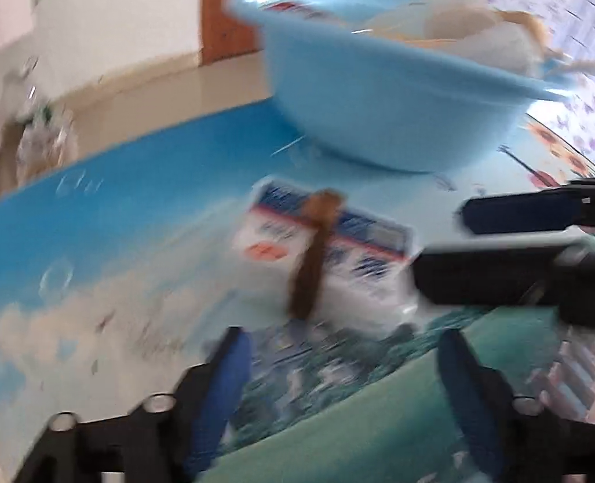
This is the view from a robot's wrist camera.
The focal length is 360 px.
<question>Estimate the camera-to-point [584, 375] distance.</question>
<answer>Point [584, 375] appears at a camera distance of 138 mm.</answer>
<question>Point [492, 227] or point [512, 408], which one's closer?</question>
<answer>Measured from the camera, the closer of point [512, 408] and point [492, 227] is point [512, 408].</answer>
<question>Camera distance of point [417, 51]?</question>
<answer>The distance from the camera to point [417, 51] is 130 mm.</answer>
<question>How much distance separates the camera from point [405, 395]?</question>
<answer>Relative to the camera, point [405, 395] sits at a depth of 137 mm.</answer>
